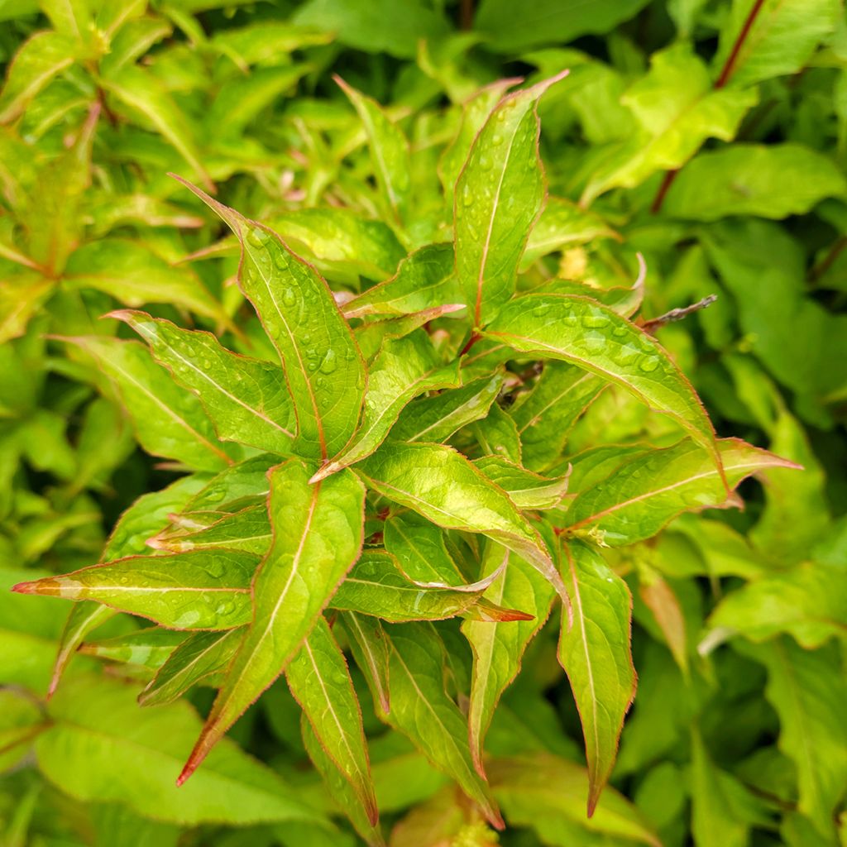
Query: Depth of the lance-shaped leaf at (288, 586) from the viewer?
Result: 20.1 centimeters
